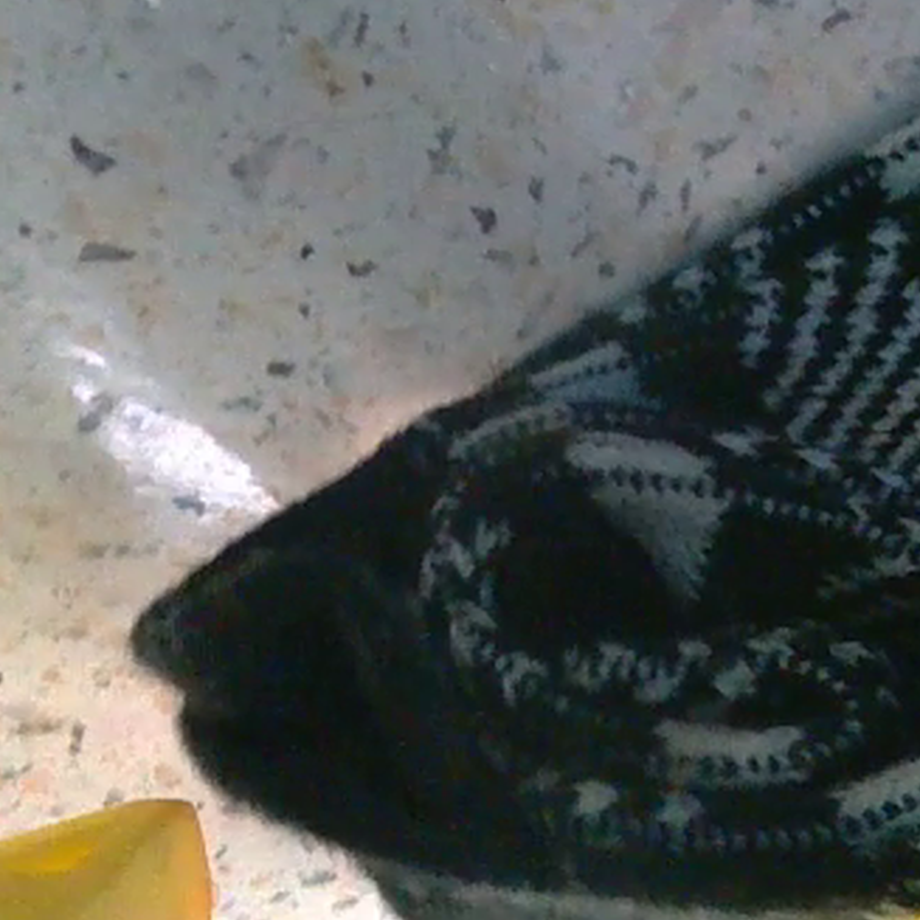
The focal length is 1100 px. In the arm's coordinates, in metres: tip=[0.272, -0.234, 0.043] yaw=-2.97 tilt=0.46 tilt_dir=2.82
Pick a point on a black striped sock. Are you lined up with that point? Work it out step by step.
Black striped sock: pixel (758, 634)
Where the gripper would land: (423, 601)
Gap right in the picture ≈ 0.015 m
Gap up in the picture ≈ 0.027 m (measured in the arm's xy plane; from this camera angle, the point appears below the landing spot)
Picture right, in the arm's axes = (cos(yaw), sin(yaw)) = (cos(-2.97), sin(-2.97)) = (-0.985, -0.171)
Picture up, in the arm's axes = (-sin(yaw), cos(yaw)) = (0.171, -0.985)
Move = gap right · picture right + gap up · picture up = 0.015 · (-0.985, -0.171) + 0.027 · (0.171, -0.985) = (-0.010, -0.029) m
Target = tip + move = (0.272, -0.234) + (-0.010, -0.029) = (0.262, -0.263) m
Length of the move = √((-0.010)² + (-0.029)²) = 0.031 m
Lined up (within 0.02 m)? 0.031 ≥ 0.02, so no
